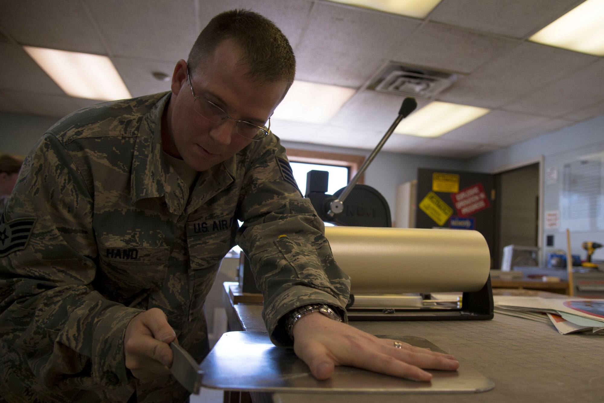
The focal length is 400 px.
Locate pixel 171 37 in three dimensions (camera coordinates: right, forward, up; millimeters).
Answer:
(-865, 2664, 1086)

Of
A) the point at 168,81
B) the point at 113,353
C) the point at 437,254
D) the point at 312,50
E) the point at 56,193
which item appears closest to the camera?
the point at 113,353

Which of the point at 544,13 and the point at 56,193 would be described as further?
the point at 544,13

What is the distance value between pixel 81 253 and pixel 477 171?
5.48m

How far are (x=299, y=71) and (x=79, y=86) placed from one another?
2.05m

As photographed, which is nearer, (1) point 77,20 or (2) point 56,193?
(2) point 56,193

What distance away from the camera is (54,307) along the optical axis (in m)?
0.57

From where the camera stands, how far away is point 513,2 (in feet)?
6.95

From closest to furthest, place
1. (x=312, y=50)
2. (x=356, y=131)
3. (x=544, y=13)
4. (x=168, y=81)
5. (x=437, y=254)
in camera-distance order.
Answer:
1. (x=437, y=254)
2. (x=544, y=13)
3. (x=312, y=50)
4. (x=168, y=81)
5. (x=356, y=131)

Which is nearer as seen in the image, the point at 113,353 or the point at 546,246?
the point at 113,353

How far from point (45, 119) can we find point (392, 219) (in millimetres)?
4448

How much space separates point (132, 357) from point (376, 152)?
31.7 inches

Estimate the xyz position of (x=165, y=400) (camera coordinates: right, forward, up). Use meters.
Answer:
(-0.30, 0.87, -0.43)

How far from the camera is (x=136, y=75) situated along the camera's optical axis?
10.8 feet

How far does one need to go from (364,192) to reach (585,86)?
109 inches

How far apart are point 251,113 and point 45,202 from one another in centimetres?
36

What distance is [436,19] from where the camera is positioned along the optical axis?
2.32m

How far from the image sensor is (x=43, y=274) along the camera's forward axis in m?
0.60

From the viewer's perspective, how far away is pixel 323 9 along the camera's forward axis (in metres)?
2.28

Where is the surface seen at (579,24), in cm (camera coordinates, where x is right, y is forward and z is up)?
(160, 232, 102)

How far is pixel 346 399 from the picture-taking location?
0.37 metres

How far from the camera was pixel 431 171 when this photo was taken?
174 inches

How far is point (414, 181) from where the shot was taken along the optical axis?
498 centimetres
